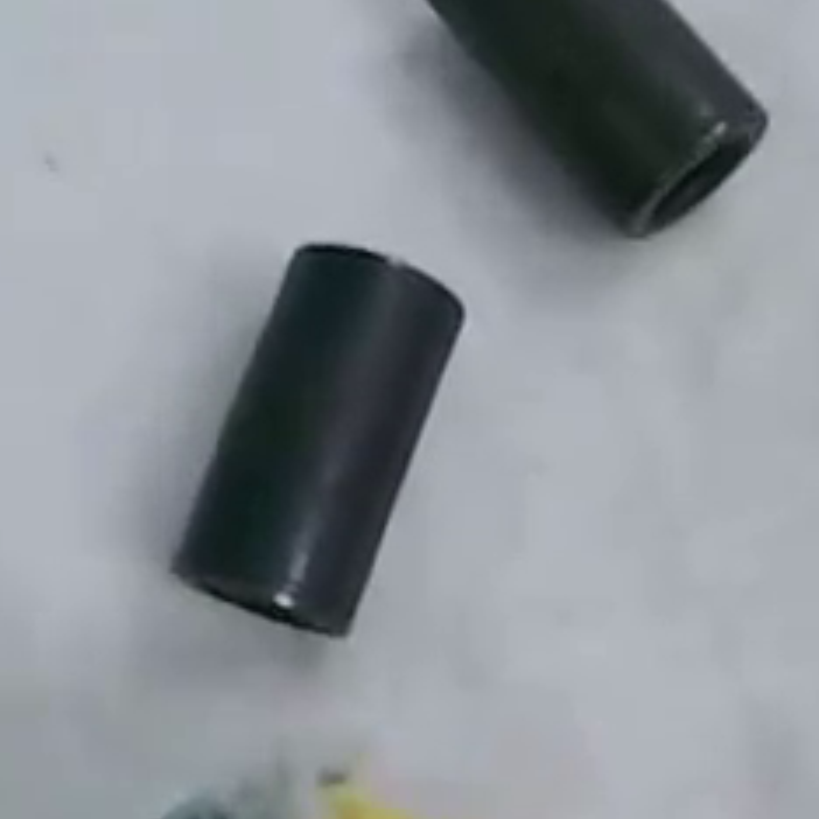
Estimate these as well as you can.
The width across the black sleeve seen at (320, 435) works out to 1.7 cm.
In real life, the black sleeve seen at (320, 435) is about 3.5 cm long.
